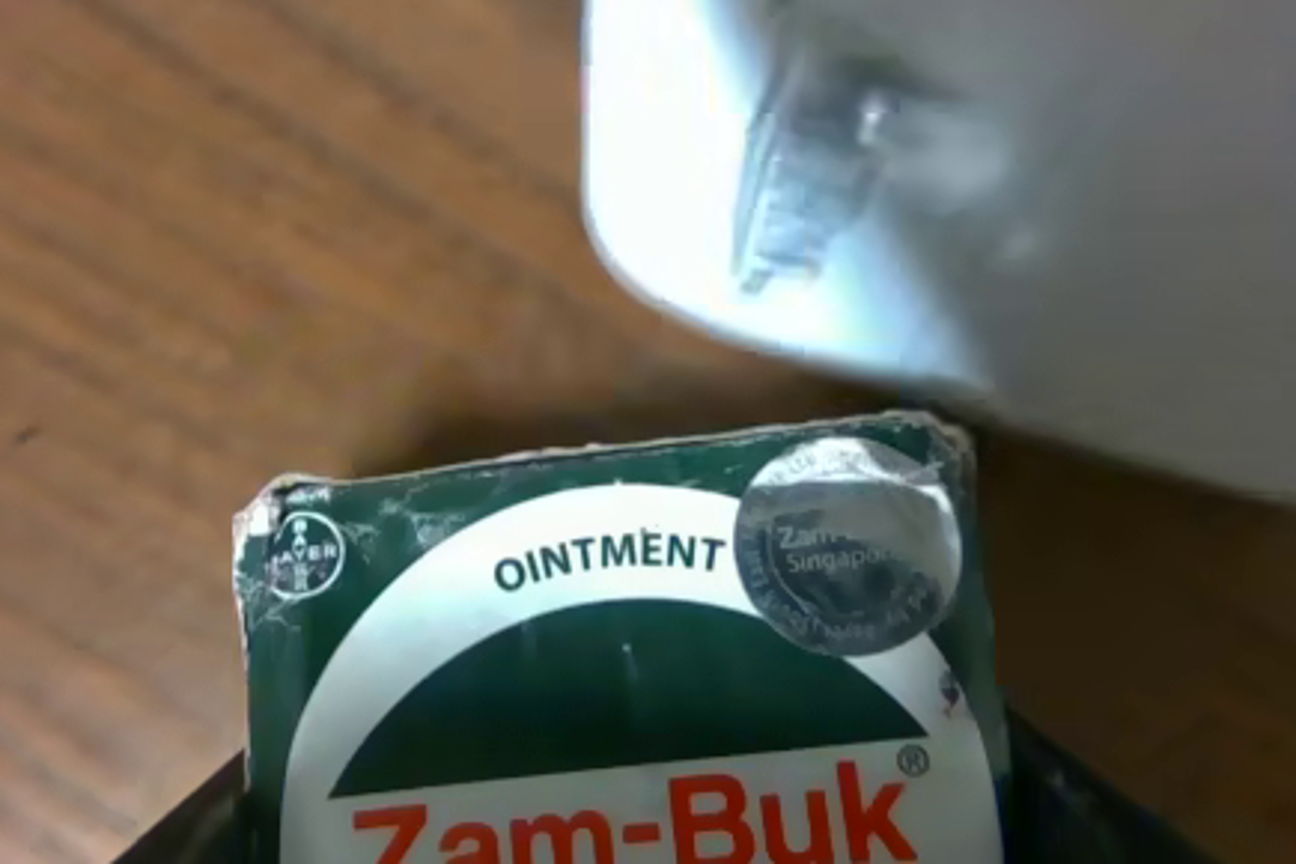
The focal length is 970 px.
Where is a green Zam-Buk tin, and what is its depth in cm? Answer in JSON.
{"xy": [630, 767], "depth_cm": 7.2}
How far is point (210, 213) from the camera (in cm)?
11.1
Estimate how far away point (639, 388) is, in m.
0.106
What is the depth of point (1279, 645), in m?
0.099
